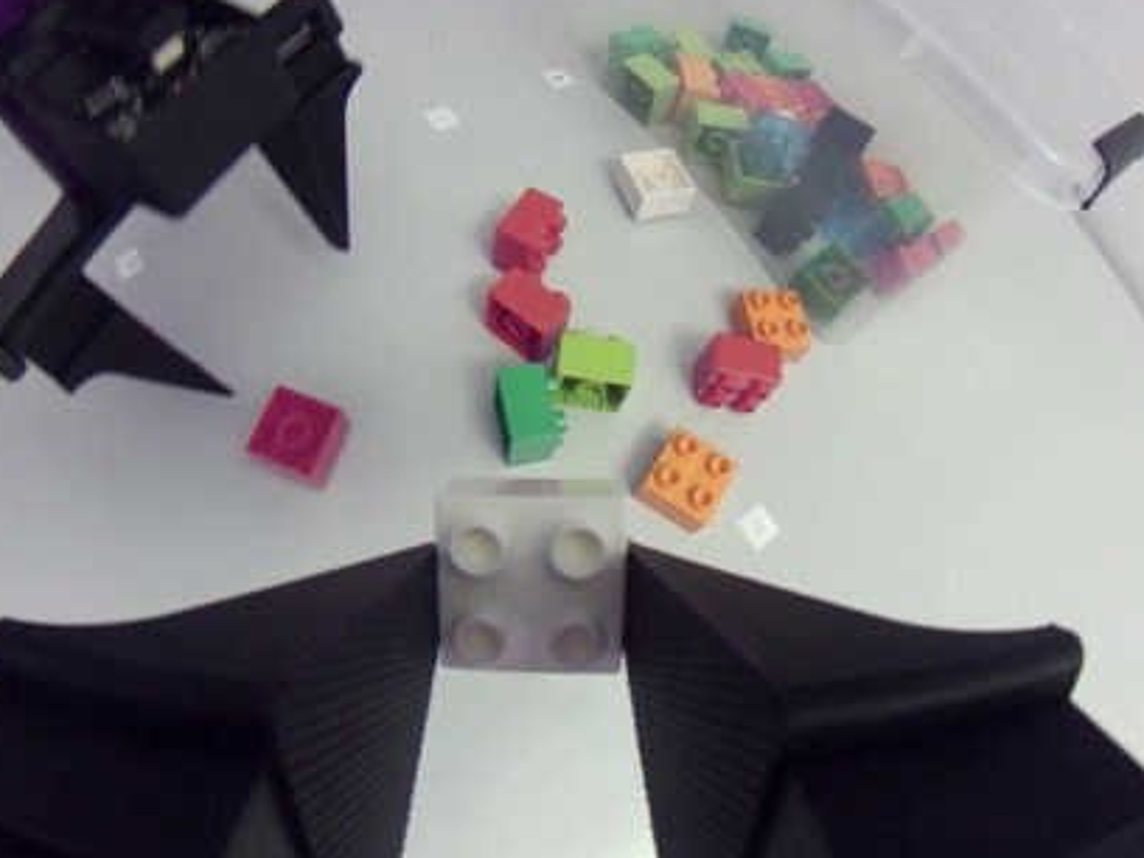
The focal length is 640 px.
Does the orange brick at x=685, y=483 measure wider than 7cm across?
no

